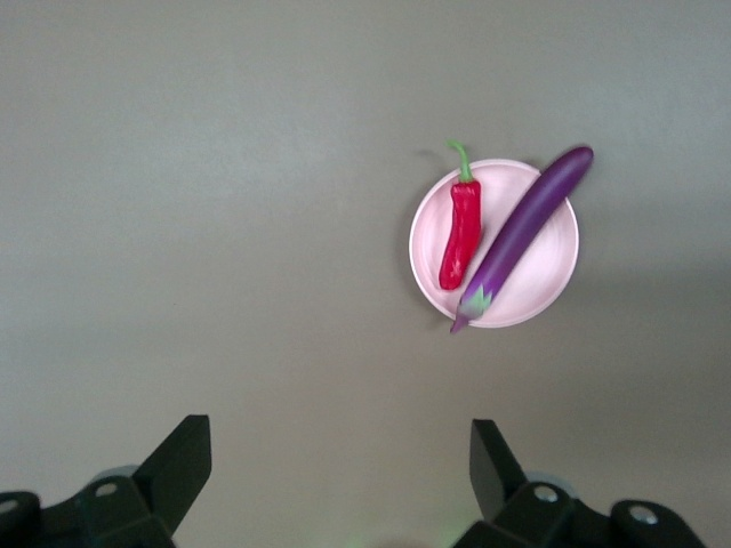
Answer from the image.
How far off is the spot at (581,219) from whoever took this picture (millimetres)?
535

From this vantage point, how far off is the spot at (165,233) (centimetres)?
57.7

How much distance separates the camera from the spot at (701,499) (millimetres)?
603

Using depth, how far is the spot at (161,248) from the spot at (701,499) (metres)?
0.806

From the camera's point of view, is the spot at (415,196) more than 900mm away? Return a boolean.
False

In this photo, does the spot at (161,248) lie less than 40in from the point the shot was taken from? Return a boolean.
True

